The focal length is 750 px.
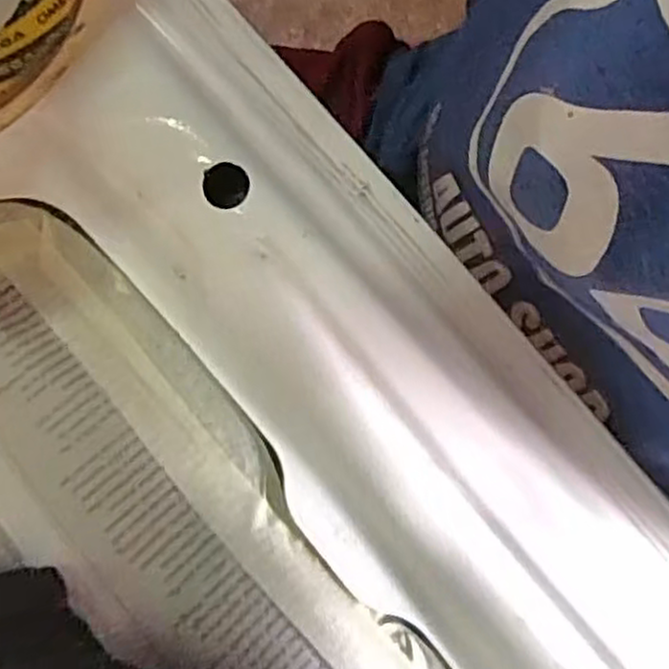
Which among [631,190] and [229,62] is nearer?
[631,190]

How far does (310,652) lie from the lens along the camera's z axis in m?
0.260

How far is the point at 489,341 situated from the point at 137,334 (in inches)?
4.68

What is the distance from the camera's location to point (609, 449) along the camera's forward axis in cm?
25.9

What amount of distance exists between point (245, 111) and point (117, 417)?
109 millimetres

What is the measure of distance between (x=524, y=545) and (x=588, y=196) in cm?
11.6

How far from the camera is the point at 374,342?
24.7 centimetres

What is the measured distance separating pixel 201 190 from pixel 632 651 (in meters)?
0.192

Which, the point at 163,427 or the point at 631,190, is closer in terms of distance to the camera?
the point at 631,190

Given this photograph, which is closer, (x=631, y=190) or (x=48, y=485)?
(x=631, y=190)

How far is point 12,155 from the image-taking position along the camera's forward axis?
0.254 meters

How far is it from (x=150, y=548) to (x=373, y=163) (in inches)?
5.58

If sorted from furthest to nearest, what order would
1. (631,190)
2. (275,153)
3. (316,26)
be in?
(316,26) > (275,153) > (631,190)

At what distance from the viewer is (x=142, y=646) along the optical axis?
0.250 m

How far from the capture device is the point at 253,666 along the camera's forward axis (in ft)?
0.836

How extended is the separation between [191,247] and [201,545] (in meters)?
0.095

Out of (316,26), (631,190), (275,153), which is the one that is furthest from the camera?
(316,26)

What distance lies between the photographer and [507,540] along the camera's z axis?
0.818ft

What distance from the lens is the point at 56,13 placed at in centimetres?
22.1

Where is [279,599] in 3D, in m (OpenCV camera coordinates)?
(-0.017, 0.081, 0.261)

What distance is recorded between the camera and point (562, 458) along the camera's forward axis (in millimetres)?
254

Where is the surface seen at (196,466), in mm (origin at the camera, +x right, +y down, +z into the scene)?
(-45, 41, 263)

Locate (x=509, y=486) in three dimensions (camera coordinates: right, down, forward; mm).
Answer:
(56, 46, 249)
